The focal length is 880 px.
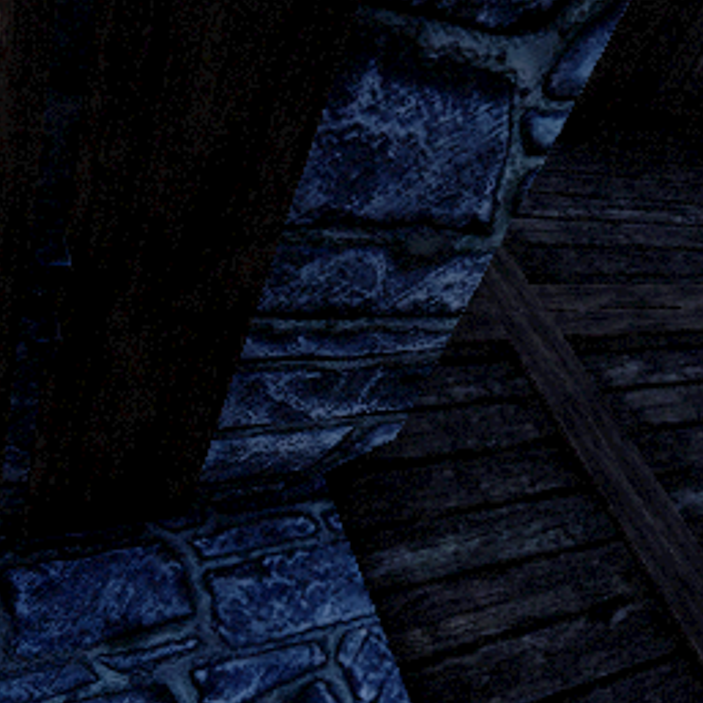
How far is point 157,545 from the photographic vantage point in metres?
2.58

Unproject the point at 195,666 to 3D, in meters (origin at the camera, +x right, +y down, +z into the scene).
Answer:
(-0.38, 0.80, 2.37)

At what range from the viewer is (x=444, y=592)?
9.12 feet

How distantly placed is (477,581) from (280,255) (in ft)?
4.58

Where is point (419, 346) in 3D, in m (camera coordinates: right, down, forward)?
(0.21, -0.02, 2.45)

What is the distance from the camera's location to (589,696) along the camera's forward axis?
8.73 ft

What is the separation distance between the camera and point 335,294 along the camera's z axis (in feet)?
7.10

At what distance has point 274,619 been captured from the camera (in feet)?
8.26

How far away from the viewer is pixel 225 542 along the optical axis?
8.68 ft

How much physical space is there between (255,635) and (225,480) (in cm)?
44

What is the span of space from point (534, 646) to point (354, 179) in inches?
64.7

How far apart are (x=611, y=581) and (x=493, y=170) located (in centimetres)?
168

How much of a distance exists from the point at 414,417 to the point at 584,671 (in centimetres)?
107

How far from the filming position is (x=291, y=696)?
2381 millimetres

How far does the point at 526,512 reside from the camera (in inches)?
122

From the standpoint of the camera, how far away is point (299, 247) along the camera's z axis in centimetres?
201

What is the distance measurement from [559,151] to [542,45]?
360 centimetres

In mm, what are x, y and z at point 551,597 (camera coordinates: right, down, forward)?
(679, 819, 2879)
